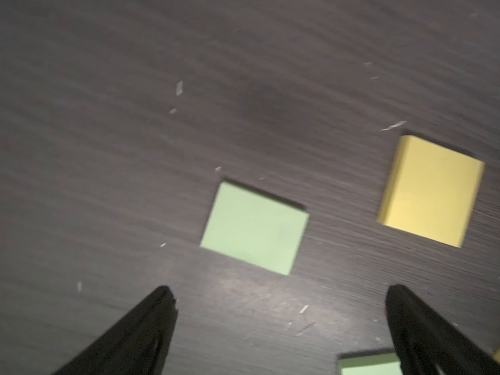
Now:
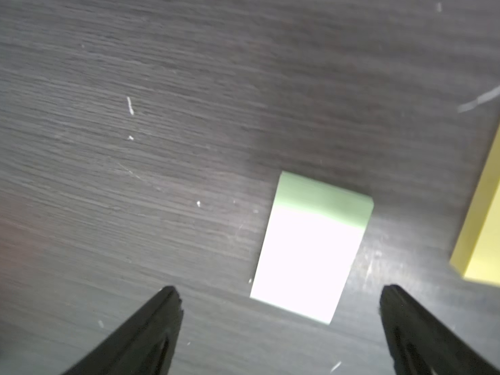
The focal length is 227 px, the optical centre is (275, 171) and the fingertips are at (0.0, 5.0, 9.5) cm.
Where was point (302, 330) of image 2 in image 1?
[262, 275]
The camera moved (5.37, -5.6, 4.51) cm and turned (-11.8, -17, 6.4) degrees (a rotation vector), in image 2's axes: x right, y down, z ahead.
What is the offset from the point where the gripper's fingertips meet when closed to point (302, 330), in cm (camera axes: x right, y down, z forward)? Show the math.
Match in image 1: (262, 275)
Lens distortion: small
With the camera's turn undone = (262, 275) rotated by (11.8, 17, -6.4) degrees = (338, 222)
Shift in y = 222 - 330 = -108 px
Pixels from centre = 222 - 171 = 51 px
Depth = (focal length × move down - pixels from centre × move ahead) / shift = (227 × (-5.6) - 51 × 4.51) / (-108) = (-1271.2 - 230.01) / (-108) = -1501.21 / (-108) = 13.9 cm
Right of the camera ≈ 1.7 cm
Down from the camera ≈ 9.2 cm
Offset = (right, down, depth) - fingertips = (1.7, 9.2, 13.9) - (0.0, 5.0, 9.5) = (1.7, 4.2, 4.4) cm
Is that point where the fingertips would close? no
